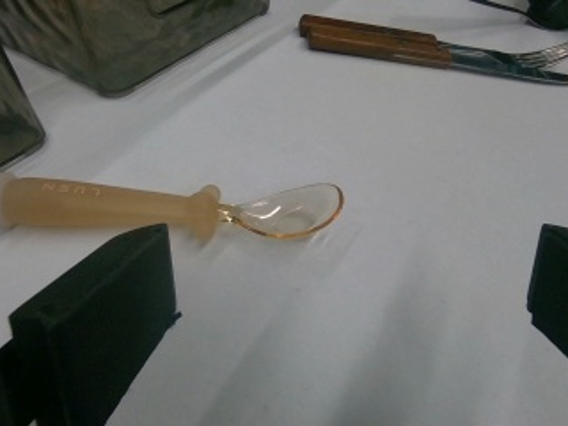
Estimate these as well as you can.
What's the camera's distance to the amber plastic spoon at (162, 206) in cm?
15.2 cm.
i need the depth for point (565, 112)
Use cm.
22.9 cm.
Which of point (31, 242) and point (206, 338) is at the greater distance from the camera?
Point (31, 242).
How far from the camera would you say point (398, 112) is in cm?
21.7 cm.
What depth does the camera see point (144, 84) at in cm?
21.7 cm.
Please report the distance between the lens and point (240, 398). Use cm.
11.8 cm.
